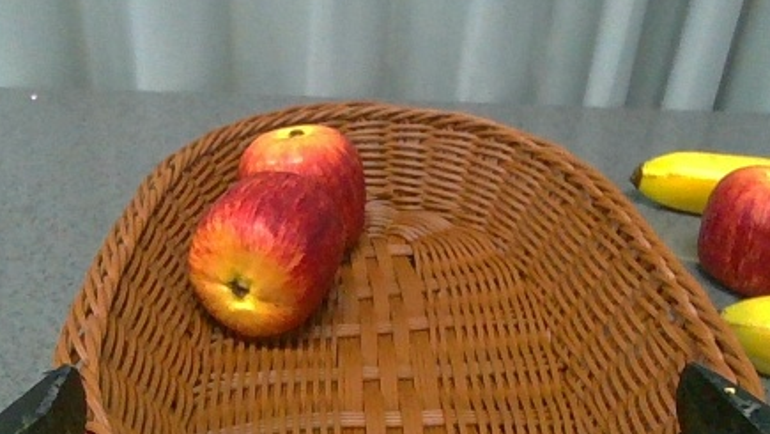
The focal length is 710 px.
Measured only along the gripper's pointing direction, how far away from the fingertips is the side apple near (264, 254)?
17.2 cm
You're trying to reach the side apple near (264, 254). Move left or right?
left
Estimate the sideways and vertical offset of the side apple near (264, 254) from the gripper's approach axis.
2.6 cm to the left, 8.7 cm down
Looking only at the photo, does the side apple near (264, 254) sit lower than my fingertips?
no
